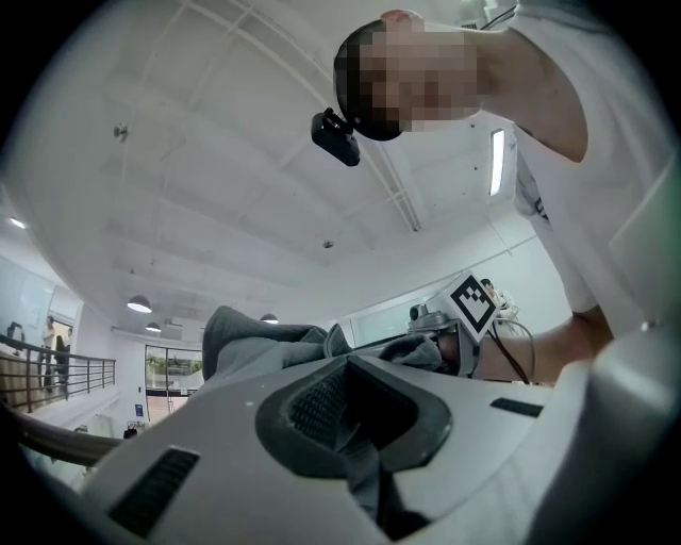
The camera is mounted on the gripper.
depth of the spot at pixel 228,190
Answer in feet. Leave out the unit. 6.6
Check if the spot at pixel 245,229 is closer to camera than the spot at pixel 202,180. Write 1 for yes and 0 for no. 0
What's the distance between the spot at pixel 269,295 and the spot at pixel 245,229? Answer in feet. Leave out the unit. 9.3
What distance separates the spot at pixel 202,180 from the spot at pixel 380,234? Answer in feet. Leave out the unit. 11.7
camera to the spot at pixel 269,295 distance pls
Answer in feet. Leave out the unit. 16.7
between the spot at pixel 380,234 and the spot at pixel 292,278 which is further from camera spot at pixel 292,278
